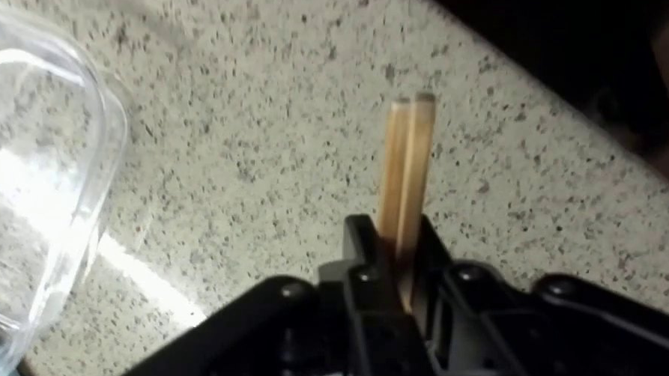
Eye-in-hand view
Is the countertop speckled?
Yes, it is speckled.
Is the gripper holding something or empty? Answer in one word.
Holding
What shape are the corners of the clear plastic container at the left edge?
The visible corner of the container is rounded.
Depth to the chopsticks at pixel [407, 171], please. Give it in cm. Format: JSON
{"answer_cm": 14.8}
